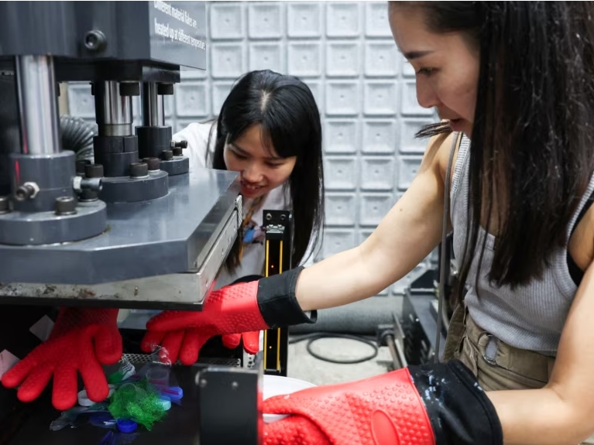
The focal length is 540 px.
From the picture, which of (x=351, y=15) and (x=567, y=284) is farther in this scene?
(x=351, y=15)

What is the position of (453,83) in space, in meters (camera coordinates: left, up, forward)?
(-0.17, 0.15, 0.58)

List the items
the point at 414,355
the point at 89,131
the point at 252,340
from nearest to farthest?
the point at 252,340, the point at 89,131, the point at 414,355

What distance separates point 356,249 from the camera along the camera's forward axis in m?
0.92

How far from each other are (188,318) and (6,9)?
0.47 metres

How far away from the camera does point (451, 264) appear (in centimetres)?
162

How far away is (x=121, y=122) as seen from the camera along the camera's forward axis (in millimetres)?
595

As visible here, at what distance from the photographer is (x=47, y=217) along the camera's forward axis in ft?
1.35

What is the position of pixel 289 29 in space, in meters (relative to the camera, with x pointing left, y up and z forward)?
(0.03, 0.78, 2.15)

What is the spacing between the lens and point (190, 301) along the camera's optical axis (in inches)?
19.1

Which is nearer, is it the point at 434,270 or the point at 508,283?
the point at 508,283

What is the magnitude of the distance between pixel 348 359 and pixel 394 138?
0.93m

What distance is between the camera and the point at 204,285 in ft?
1.63

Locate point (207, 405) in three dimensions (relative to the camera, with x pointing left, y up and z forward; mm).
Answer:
(75, -153, 445)

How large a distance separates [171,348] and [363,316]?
1648 mm

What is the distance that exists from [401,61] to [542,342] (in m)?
1.70

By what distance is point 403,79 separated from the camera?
2.19 meters

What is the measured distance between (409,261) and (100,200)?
1.79 feet

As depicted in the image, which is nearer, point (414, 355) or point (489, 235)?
point (489, 235)

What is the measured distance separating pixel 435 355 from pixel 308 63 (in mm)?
1504

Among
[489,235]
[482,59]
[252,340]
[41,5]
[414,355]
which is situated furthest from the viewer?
[414,355]

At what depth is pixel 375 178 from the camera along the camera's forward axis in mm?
2304

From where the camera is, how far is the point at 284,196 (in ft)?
4.67
